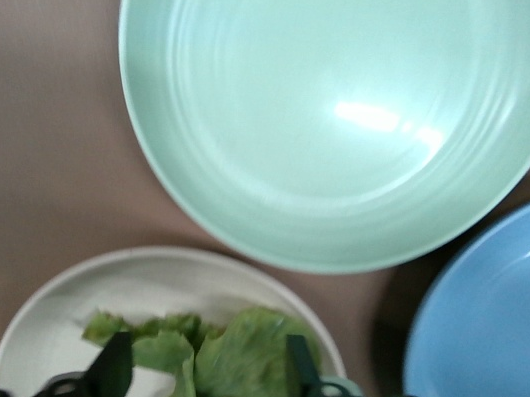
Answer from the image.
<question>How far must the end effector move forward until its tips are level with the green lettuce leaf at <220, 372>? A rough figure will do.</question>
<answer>Around 2 in forward.</answer>
